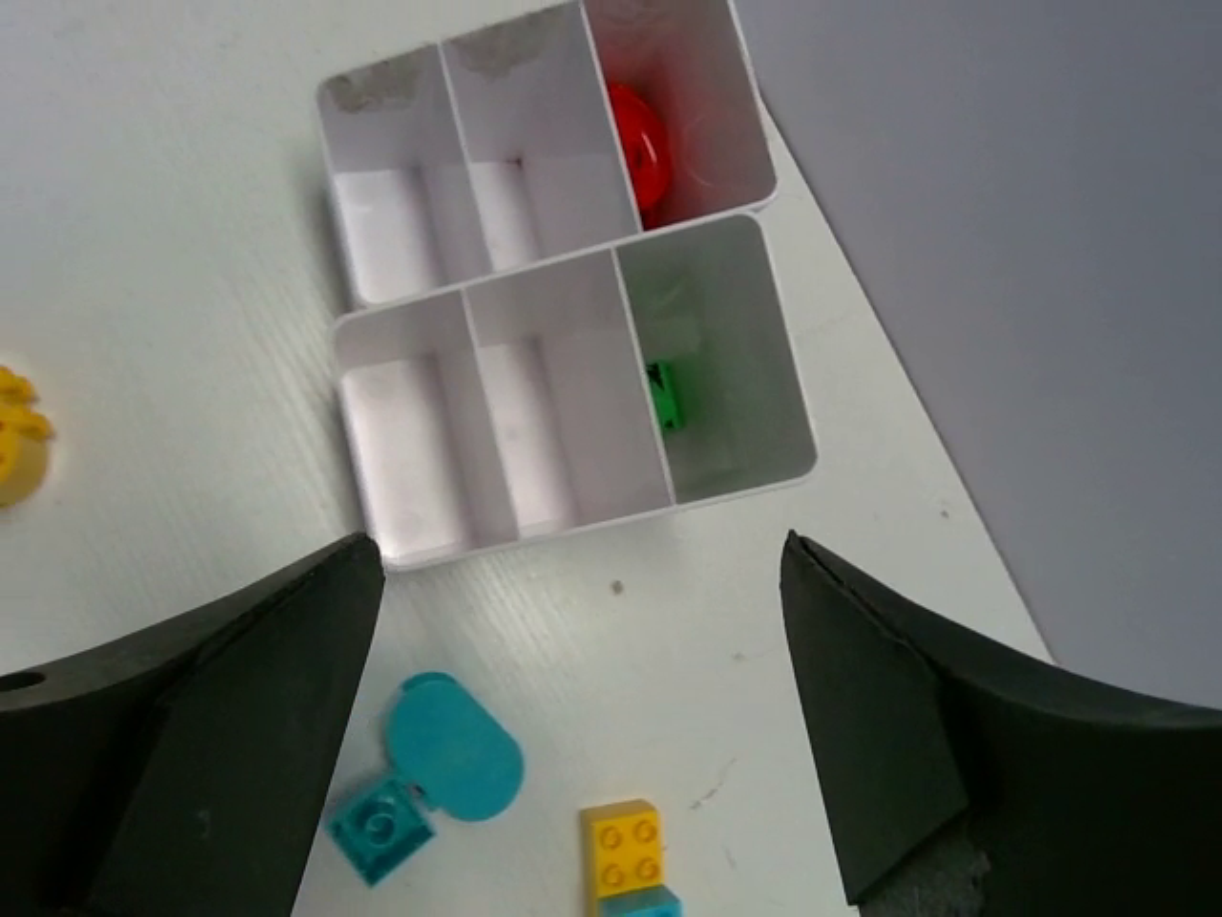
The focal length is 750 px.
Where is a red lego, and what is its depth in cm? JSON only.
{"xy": [646, 144], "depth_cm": 31.9}
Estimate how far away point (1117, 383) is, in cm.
33.7
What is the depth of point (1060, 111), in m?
0.304
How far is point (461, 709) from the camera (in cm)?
30.5
